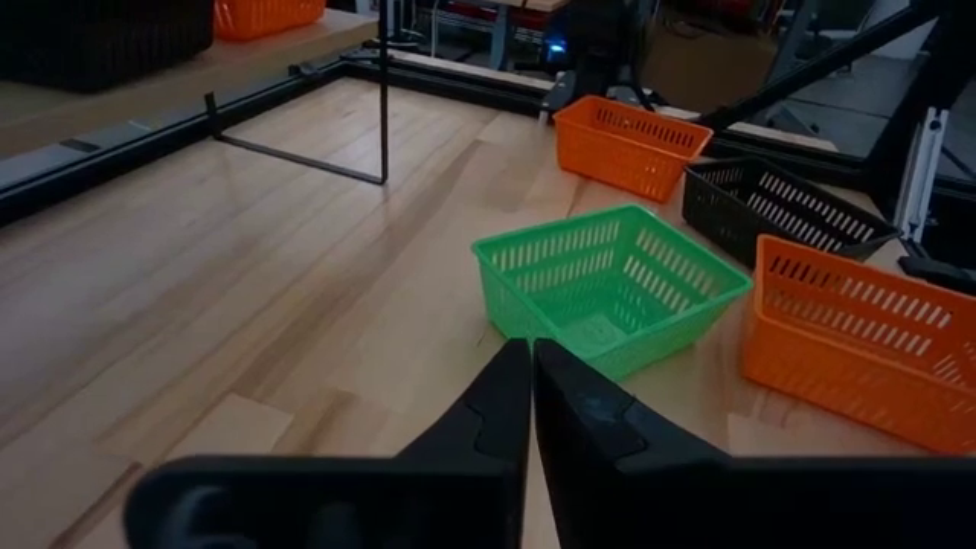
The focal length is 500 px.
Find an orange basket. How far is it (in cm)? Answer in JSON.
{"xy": [859, 334], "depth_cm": 37.5}
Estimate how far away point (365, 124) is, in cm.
61.4
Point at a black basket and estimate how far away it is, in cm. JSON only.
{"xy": [743, 211], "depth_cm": 43.8}
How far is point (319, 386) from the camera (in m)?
0.292
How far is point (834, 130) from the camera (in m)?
2.778
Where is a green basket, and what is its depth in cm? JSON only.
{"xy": [601, 282], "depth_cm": 39.6}
